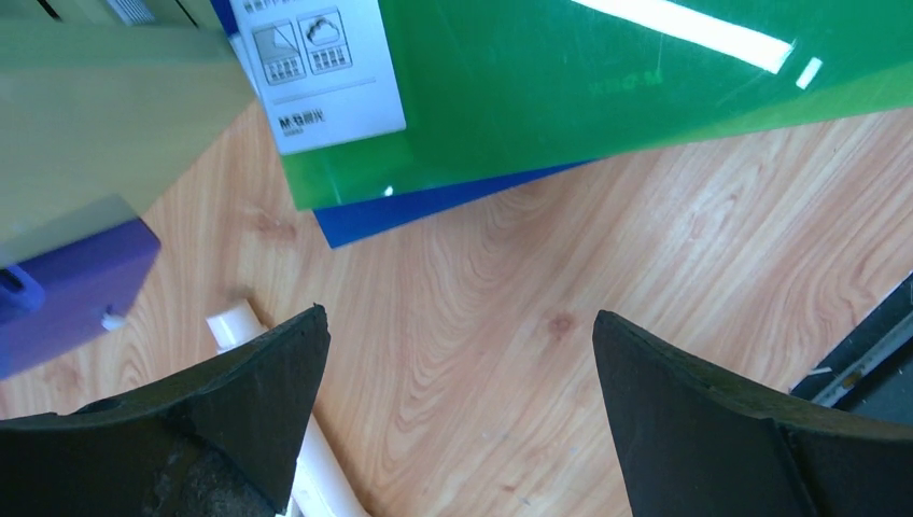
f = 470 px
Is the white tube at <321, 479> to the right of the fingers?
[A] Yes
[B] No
[B]
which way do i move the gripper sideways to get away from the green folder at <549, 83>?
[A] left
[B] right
[A]
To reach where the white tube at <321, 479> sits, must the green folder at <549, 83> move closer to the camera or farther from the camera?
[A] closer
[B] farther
[B]
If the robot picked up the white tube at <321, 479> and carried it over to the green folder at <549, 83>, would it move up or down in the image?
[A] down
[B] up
[B]
